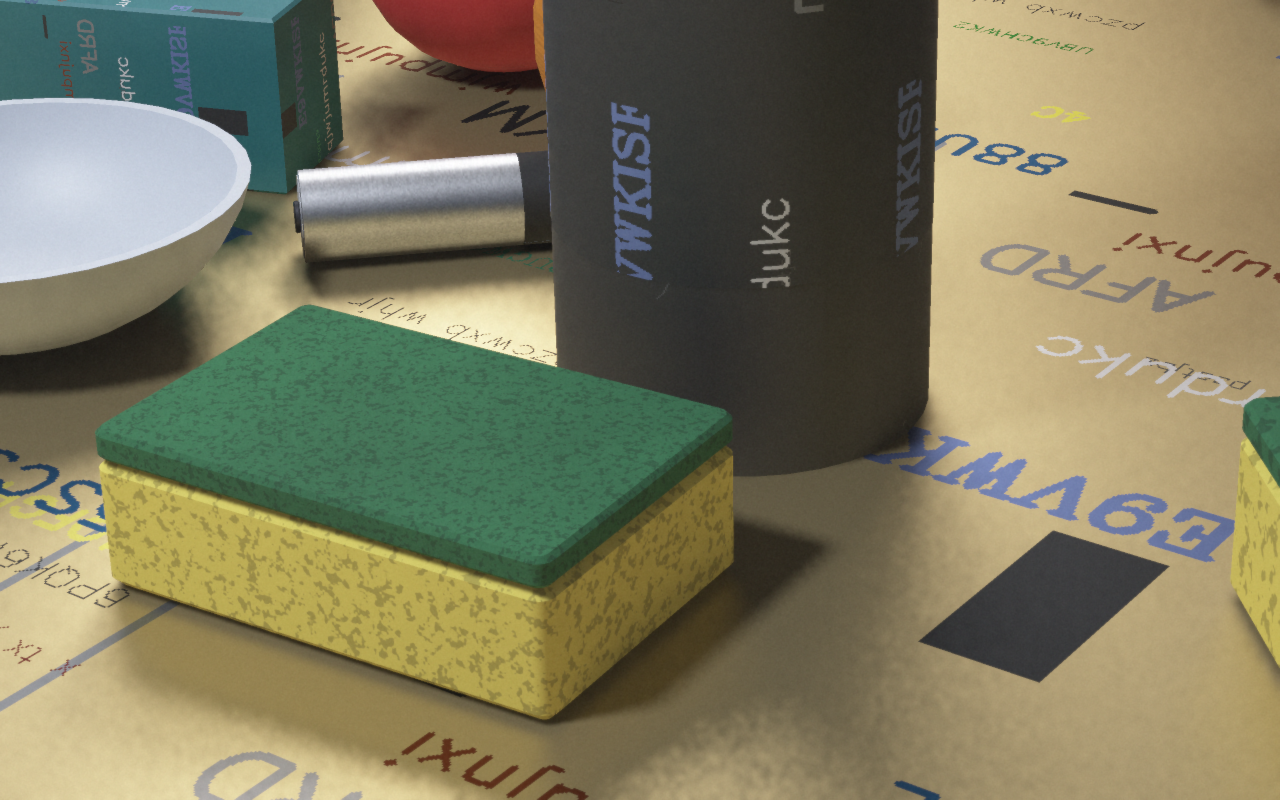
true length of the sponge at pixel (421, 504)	112 millimeters
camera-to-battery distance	657 millimeters
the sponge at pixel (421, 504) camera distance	495 millimeters
